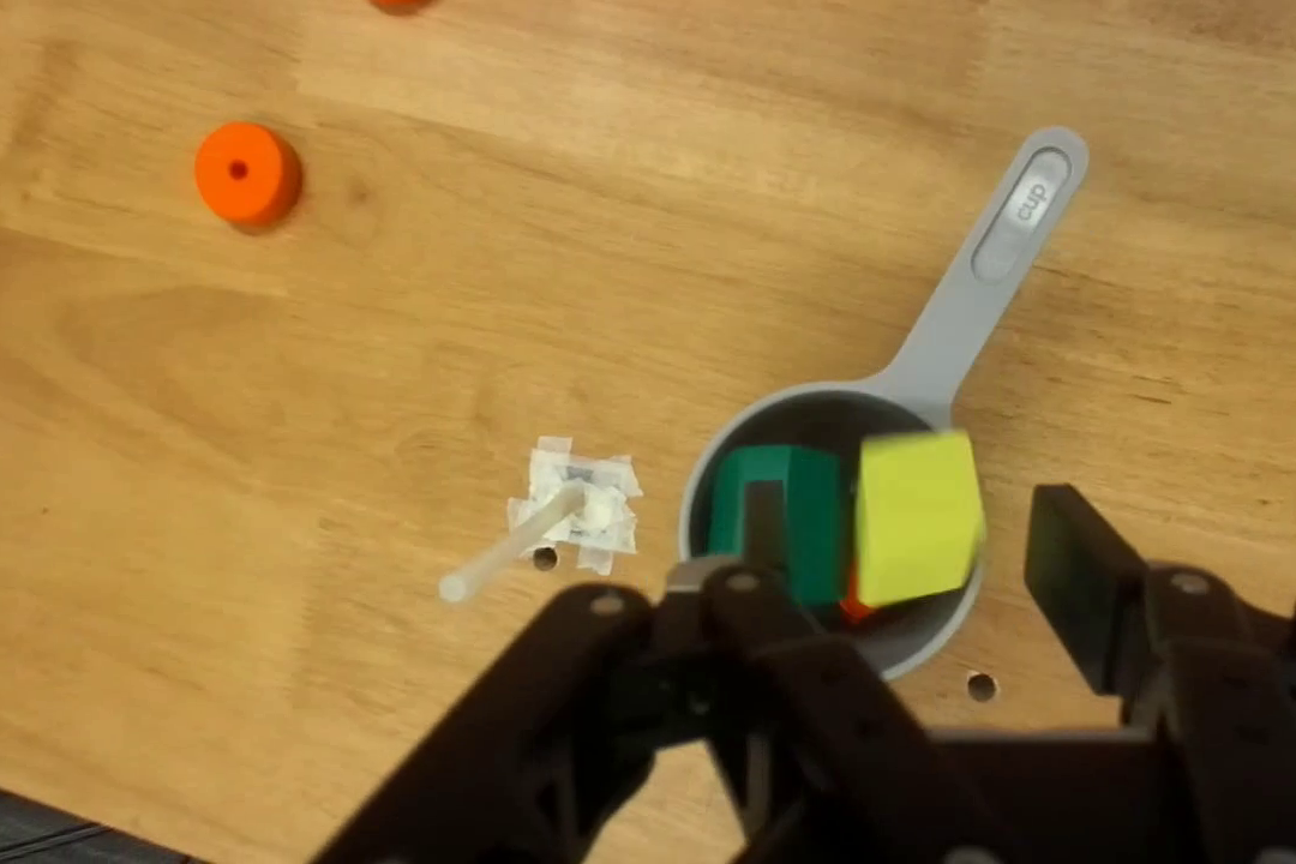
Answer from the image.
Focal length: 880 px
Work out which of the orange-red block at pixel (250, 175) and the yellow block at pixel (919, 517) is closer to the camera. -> the yellow block
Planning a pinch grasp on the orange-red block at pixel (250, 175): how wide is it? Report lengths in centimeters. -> 3.9 cm
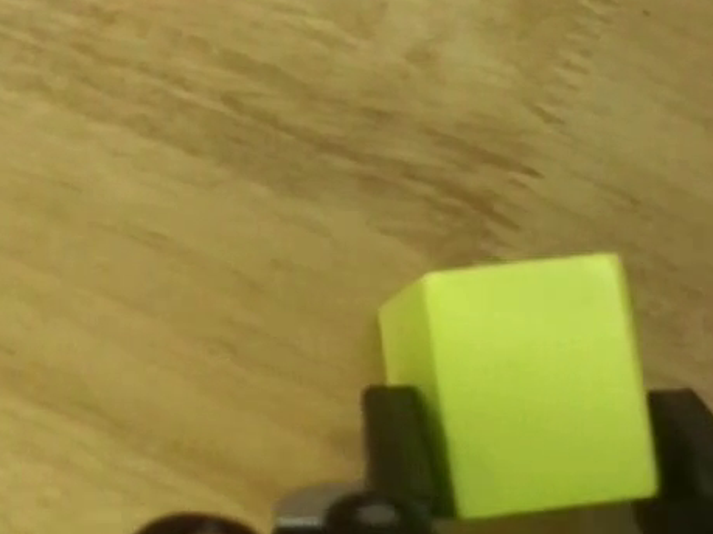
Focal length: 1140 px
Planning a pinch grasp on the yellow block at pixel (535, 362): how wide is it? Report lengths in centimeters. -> 3.0 cm
